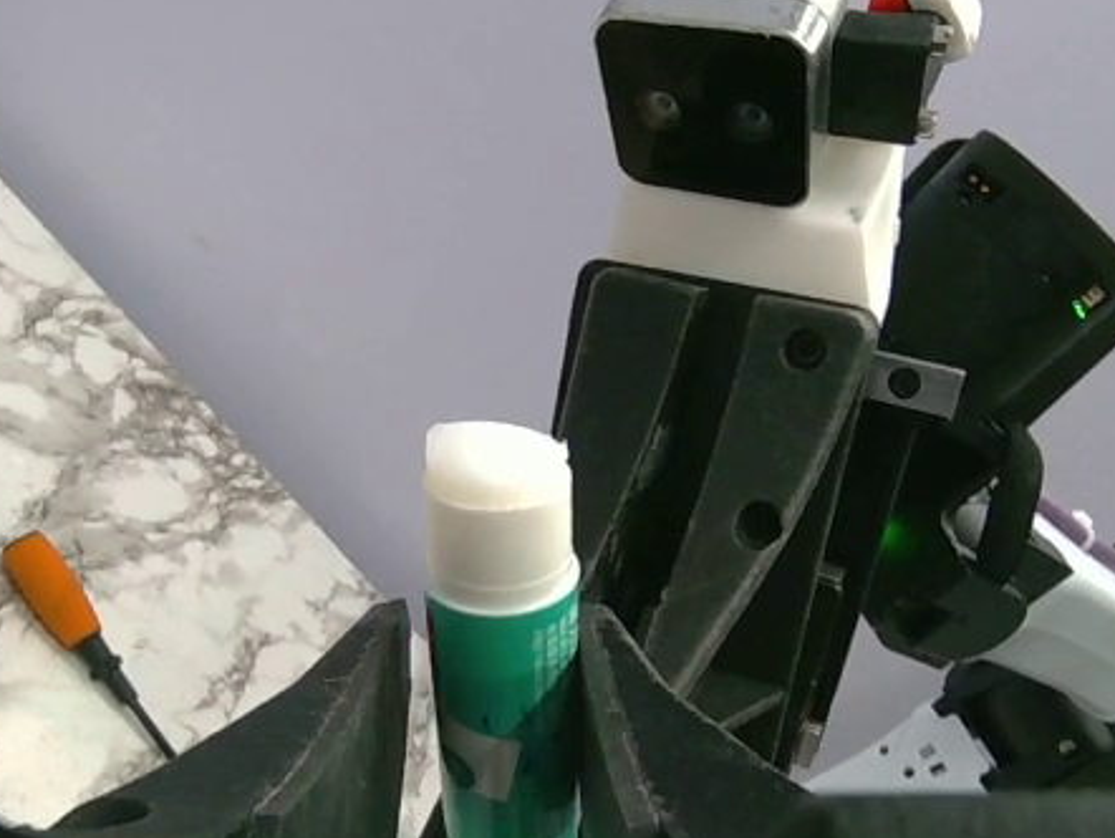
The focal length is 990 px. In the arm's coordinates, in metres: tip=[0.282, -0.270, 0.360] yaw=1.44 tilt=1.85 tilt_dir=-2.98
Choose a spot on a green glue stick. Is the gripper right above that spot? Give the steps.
Green glue stick: at (503, 564)
Going straight down, the gripper lands: below the picture
Offset right in the picture ≈ -0.016 m
Offset up in the picture ≈ -0.024 m (as if seen from straight overhead; perspective puts the point's pixel above the landing spot)
Picture right, in the arm's axes = (cos(yaw), sin(yaw)) = (cos(1.44), sin(1.44)) = (0.130, 0.991)
Picture up, in the arm's axes = (-sin(yaw), cos(yaw)) = (-0.991, 0.130)
Move = offset right × picture right + offset up × picture up = -0.016 × (0.130, 0.991) + (-0.024) × (-0.991, 0.130) = (0.022, -0.019) m
Goal = tip + move = (0.282, -0.270) + (0.022, -0.019) = (0.304, -0.289) m
Distance to move = √(0.022² + (-0.019)²) = 0.029 m
Lined up (within 0.02 m)? 0.029 ≥ 0.02, so no
